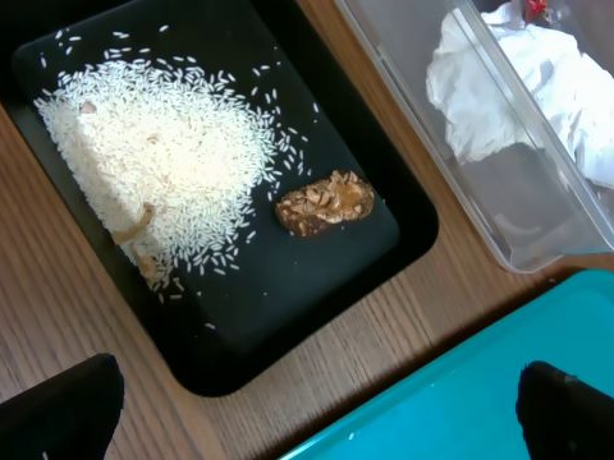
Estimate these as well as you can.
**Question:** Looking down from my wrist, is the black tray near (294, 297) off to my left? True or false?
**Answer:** true

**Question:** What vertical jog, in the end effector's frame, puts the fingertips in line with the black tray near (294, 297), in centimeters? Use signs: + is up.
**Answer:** -8.9

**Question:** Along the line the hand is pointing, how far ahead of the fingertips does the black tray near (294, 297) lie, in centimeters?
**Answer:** 15.9

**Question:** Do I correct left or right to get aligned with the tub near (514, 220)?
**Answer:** right

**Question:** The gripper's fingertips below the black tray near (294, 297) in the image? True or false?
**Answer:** true

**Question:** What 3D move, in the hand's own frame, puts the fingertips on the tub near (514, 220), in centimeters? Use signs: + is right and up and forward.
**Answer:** (13.7, -5.1, 19.9)

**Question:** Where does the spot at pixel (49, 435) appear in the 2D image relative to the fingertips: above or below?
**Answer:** below

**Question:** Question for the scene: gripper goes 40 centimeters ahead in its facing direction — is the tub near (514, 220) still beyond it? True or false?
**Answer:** false

